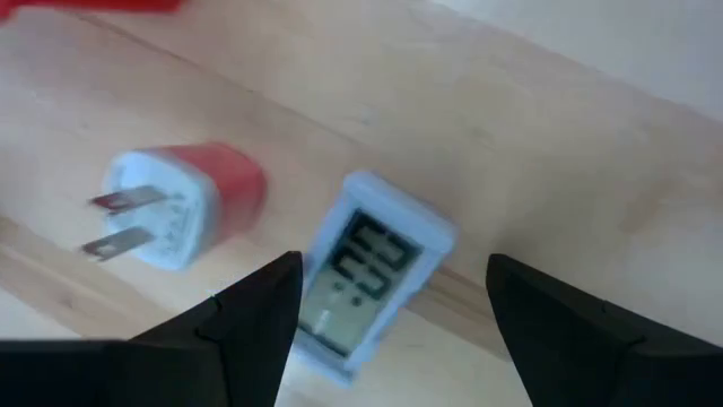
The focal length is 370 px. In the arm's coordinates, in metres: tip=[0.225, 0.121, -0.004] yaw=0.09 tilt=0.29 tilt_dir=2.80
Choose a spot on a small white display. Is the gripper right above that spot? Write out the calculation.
Small white display: at (367, 277)
Where the gripper would land: (396, 268)
Offset right in the image ≈ -0.008 m
Offset up in the image ≈ -0.002 m
Image right, in the arm's axes = (cos(yaw), sin(yaw)) = (cos(0.09), sin(0.09)) = (0.996, 0.090)
Image up, in the arm's axes = (-sin(yaw), cos(yaw)) = (-0.090, 0.996)
Move = offset right * image right + offset up * image up = -0.008 * (0.996, 0.090) + (-0.002) * (-0.090, 0.996) = (-0.008, -0.003) m
Target = tip + move = (0.225, 0.121) + (-0.008, -0.003) = (0.217, 0.118) m
Length of the move = sqrt((-0.008)^2 + (-0.003)^2) = 0.009 m
Lined up (within 0.02 m)? 0.009 < 0.02, so yes
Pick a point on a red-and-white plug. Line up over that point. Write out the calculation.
Red-and-white plug: at (181, 217)
Where the gripper would land: (396, 268)
Offset right in the image ≈ -0.053 m
Offset up in the image ≈ 0.018 m
Image right, in the arm's axes = (cos(yaw), sin(yaw)) = (cos(0.09), sin(0.09)) = (0.996, 0.090)
Image up, in the arm's axes = (-sin(yaw), cos(yaw)) = (-0.090, 0.996)
Move = offset right * image right + offset up * image up = -0.053 * (0.996, 0.090) + 0.018 * (-0.090, 0.996) = (-0.054, 0.013) m
Target = tip + move = (0.225, 0.121) + (-0.054, 0.013) = (0.171, 0.134) m
Length of the move = sqrt((-0.054)^2 + 0.013^2) = 0.056 m
Lined up before moving (within 0.02 m)? 0.056 >= 0.02, so no
